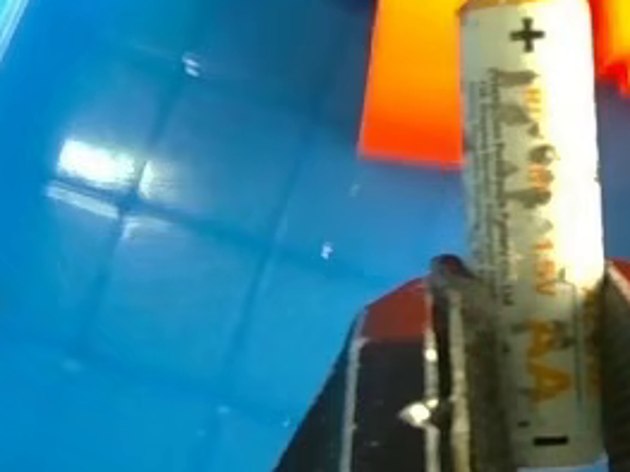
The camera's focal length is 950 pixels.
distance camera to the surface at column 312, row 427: 7.3 cm
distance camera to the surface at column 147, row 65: 17.1 cm
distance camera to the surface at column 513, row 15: 9.3 cm
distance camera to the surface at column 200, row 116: 16.9 cm
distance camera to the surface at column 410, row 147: 16.1 cm
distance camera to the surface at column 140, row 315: 16.1 cm
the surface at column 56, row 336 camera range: 16.0 cm
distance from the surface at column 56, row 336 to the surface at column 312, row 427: 9.6 cm
